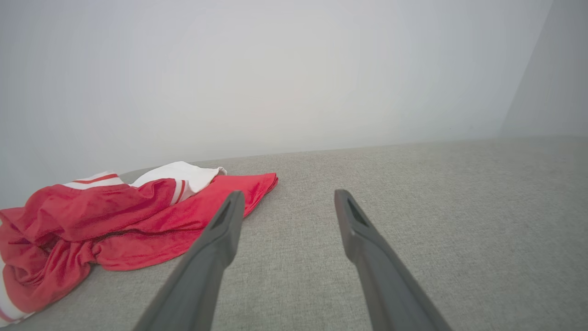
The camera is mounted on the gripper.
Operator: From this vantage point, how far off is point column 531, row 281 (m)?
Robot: 0.182 metres
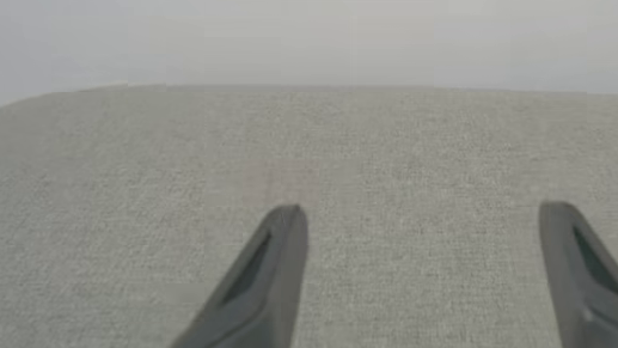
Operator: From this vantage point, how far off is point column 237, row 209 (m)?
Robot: 0.324 metres
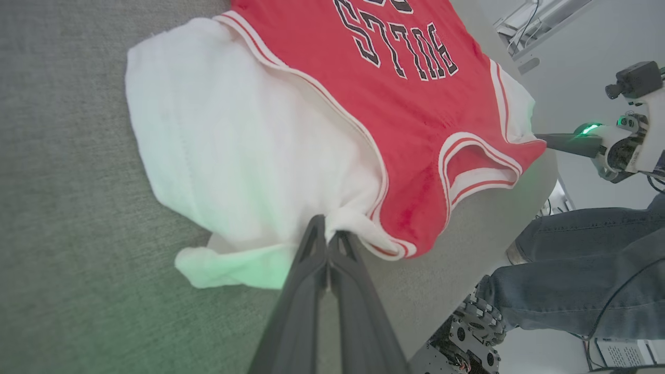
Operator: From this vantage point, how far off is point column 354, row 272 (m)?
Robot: 0.071 metres
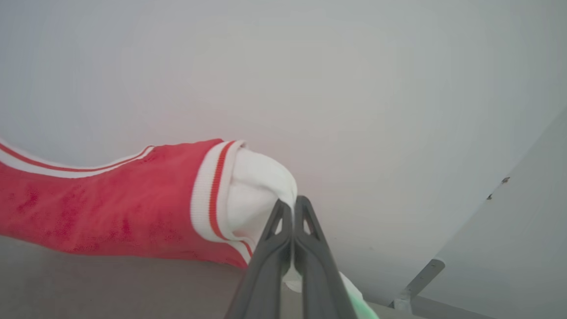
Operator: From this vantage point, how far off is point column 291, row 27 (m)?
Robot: 0.247 metres
